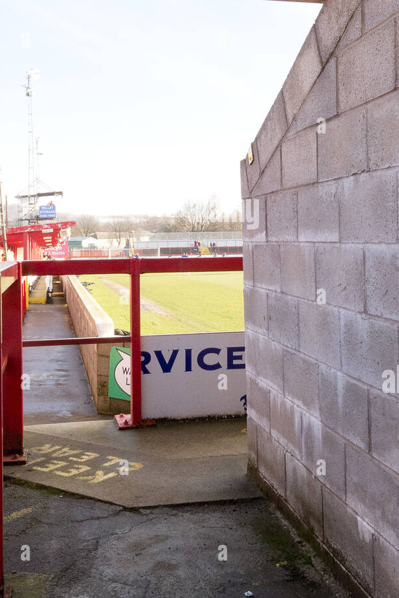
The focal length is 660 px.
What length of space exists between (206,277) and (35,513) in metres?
67.0

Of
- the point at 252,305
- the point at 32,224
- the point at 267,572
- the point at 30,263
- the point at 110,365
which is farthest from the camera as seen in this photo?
the point at 32,224

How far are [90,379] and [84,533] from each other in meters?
7.80

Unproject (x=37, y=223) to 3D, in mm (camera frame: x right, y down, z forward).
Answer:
(-14165, -6690, 58413)

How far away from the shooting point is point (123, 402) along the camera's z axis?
961 cm

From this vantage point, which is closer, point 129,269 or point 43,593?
point 43,593

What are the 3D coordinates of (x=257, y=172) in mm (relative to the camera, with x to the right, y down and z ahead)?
(461, -1008, 5217)

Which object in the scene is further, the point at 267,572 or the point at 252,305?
the point at 252,305

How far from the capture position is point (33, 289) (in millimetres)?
44311

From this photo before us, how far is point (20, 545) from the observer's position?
4.64 meters

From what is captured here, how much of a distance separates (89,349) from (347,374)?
9.30 m

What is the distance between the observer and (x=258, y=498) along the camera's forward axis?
530 cm

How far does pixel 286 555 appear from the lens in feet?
14.2

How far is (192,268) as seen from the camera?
7947mm

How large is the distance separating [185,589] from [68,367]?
11.8 metres

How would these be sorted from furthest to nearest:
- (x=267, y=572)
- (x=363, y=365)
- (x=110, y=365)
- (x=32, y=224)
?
(x=32, y=224)
(x=110, y=365)
(x=267, y=572)
(x=363, y=365)

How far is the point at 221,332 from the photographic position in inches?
307

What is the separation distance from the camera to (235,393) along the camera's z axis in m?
7.95

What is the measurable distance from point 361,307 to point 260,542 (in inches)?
77.2

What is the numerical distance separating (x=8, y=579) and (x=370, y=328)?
8.64 ft

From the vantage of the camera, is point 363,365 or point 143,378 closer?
point 363,365

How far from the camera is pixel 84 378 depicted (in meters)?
14.1

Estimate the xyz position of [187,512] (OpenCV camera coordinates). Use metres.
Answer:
(-0.08, 1.59, 5.12)
